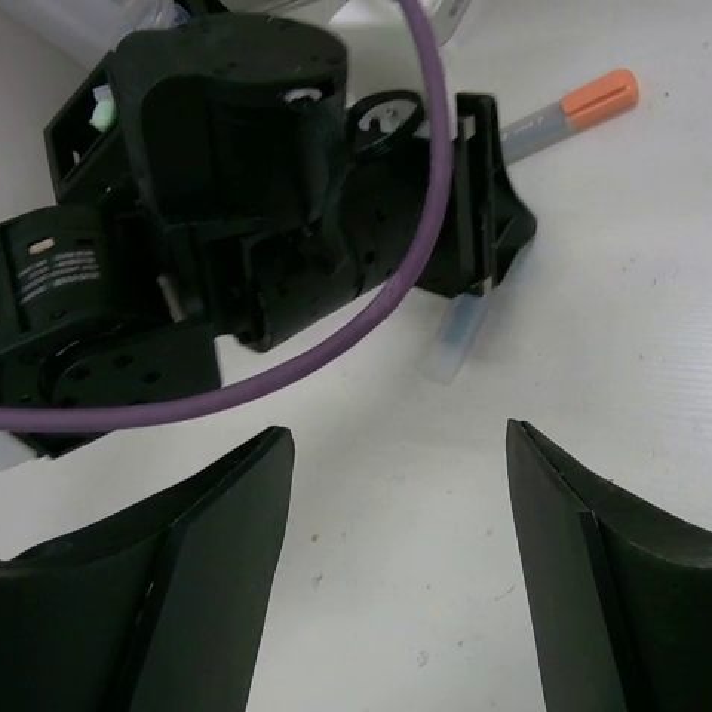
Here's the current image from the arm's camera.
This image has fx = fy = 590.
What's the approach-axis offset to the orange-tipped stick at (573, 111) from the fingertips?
276 mm
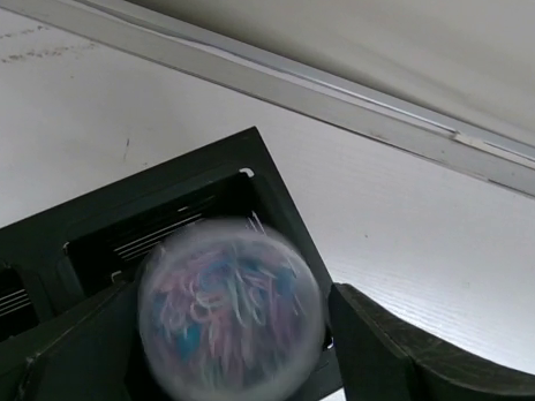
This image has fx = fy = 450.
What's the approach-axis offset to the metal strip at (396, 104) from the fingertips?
225 mm
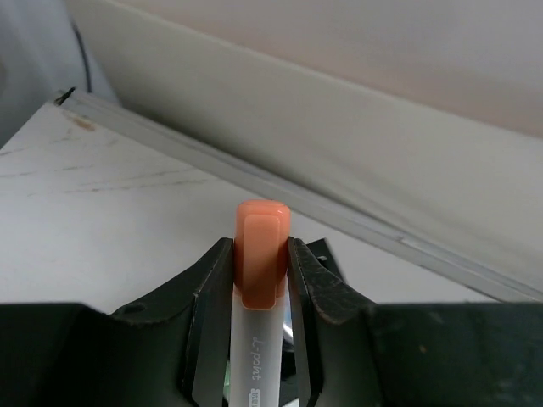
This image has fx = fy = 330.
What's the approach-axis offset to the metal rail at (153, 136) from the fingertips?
285 mm
